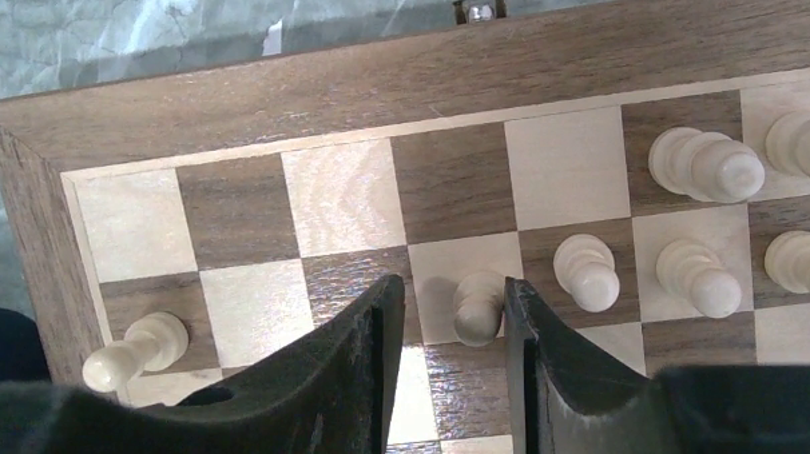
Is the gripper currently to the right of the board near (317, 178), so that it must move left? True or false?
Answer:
True
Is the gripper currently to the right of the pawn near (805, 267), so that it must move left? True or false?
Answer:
False
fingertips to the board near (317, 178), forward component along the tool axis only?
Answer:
Around 2.9 cm to go.
